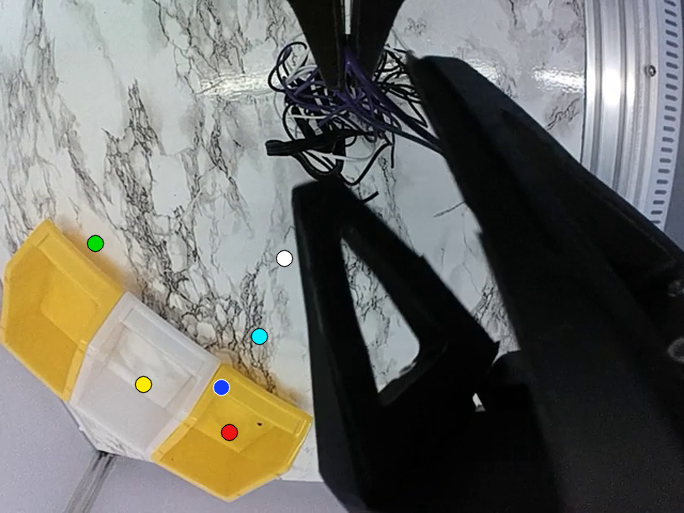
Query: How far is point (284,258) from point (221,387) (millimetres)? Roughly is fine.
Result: About 149 mm.
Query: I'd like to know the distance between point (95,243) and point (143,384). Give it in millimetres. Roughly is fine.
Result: About 198 mm.
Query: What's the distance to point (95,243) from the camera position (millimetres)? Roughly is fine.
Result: About 324 mm.
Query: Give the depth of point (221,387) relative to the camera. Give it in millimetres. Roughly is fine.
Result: About 340 mm.
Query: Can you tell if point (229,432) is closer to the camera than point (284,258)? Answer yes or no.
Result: No.
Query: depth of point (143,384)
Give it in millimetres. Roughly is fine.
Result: About 408 mm.
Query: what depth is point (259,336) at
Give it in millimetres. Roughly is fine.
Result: About 363 mm.
